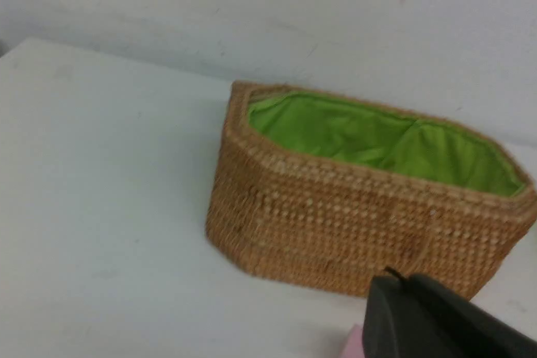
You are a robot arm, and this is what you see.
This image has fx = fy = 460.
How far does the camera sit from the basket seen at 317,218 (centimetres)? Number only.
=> 35.9
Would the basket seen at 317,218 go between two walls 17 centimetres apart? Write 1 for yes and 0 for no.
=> 0
